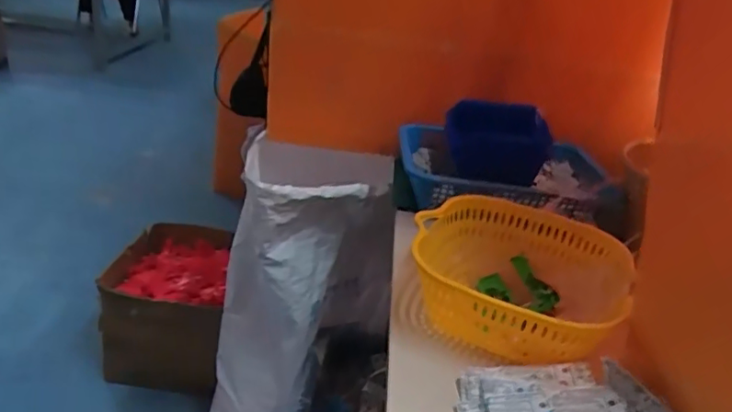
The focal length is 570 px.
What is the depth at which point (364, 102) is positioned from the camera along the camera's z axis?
0.899 metres

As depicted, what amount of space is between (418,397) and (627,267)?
23.6 centimetres

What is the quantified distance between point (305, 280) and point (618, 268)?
0.506 metres

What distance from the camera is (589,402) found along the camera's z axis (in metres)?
0.432

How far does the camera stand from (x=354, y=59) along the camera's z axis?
75.4 centimetres

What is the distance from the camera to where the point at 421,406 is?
0.452 m

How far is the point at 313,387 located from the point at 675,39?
701 mm

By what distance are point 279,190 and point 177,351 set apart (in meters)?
0.706

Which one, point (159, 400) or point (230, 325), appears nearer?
point (230, 325)

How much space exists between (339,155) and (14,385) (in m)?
1.176

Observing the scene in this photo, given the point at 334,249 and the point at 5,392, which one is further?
the point at 5,392

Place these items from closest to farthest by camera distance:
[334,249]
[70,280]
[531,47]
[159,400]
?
[531,47] < [334,249] < [159,400] < [70,280]

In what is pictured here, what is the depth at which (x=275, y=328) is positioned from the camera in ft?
3.206

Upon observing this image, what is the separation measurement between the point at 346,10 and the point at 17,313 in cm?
144.8

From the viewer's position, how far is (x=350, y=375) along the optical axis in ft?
3.204

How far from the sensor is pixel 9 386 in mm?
1456

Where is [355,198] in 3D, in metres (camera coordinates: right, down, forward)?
(-0.016, -0.012, 0.877)

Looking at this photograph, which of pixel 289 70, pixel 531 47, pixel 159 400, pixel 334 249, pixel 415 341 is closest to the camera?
pixel 415 341

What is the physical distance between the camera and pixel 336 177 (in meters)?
0.863

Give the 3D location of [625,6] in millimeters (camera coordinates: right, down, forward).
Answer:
(414, -318, 911)

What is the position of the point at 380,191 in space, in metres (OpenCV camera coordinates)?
(0.023, -0.023, 0.910)

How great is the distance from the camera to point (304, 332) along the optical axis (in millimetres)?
937

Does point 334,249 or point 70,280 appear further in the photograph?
point 70,280
